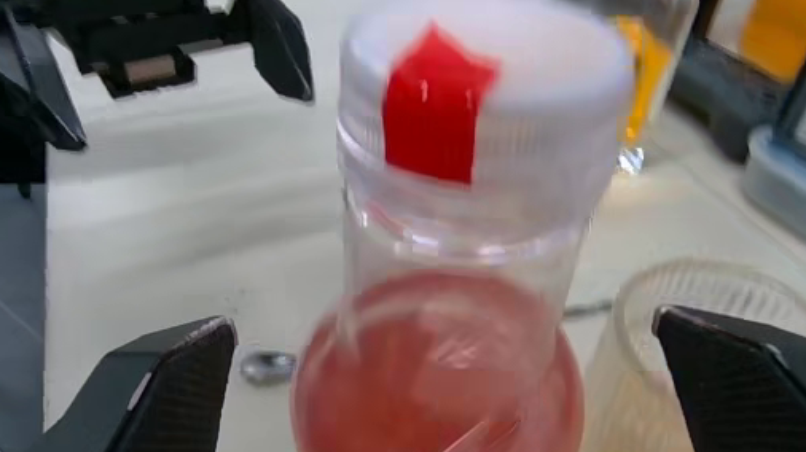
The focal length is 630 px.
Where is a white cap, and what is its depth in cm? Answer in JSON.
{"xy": [491, 72], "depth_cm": 6.3}
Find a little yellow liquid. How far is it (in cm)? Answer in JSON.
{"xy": [803, 3], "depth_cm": 46.6}
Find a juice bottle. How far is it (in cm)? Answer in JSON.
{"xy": [485, 107], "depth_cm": 6.0}
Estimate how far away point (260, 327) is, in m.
0.30
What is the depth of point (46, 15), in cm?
22.1
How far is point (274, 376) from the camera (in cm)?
27.5
